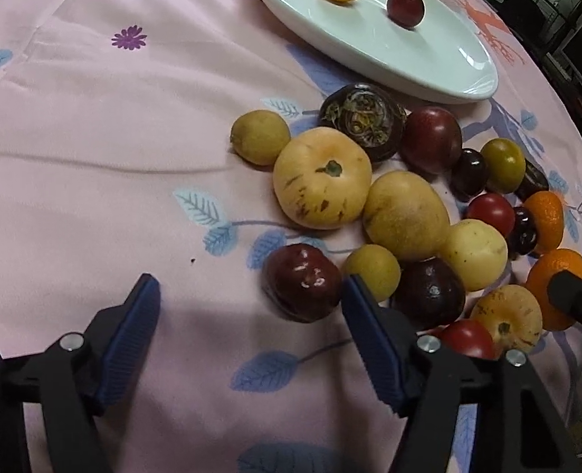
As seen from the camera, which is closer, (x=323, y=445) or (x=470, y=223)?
(x=323, y=445)

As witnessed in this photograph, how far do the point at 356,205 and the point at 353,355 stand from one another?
0.06 metres

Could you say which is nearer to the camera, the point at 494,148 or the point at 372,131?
the point at 372,131

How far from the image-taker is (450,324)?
133 mm

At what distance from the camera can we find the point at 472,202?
173mm

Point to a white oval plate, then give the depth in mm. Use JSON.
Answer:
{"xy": [450, 71], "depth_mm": 255}

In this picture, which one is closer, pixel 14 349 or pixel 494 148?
pixel 14 349

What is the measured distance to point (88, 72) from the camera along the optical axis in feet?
0.47

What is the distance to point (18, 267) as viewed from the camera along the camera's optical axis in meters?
0.10

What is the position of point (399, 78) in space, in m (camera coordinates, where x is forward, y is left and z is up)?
(0.179, -0.071, 0.096)

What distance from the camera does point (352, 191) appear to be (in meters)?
0.13

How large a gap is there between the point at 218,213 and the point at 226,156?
1.19 inches

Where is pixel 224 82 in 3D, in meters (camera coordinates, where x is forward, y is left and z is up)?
(0.169, 0.037, 0.088)

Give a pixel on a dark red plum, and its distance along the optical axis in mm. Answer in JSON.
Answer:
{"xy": [404, 8], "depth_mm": 246}

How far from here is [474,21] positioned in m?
0.37

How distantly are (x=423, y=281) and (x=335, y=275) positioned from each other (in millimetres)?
44

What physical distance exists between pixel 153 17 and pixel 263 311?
0.682ft

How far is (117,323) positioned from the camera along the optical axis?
0.08m

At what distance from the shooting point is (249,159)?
147mm
